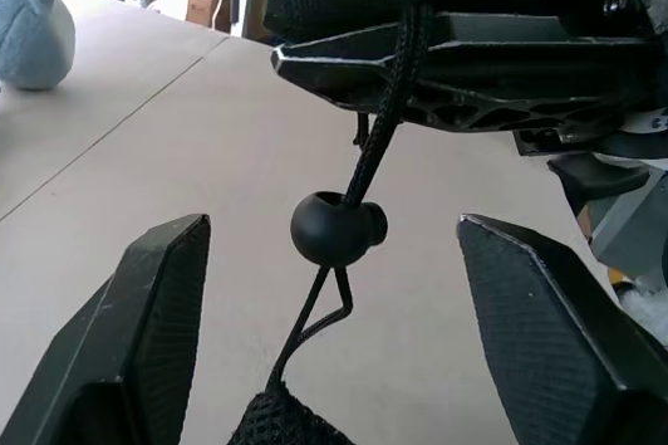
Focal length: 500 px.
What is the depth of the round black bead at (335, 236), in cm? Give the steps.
Physical size ≈ 1.4 cm
Edges: (327, 267), (345, 202)
Size in pixels = √((345 − 327)² + (267 − 202)²) = 67 px
Distance = focal length × physical size ÷ size in pixels = 500 × 1.4 ÷ 67 = 10.4 cm
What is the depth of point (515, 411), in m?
0.08
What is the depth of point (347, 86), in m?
0.10
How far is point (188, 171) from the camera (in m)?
0.36
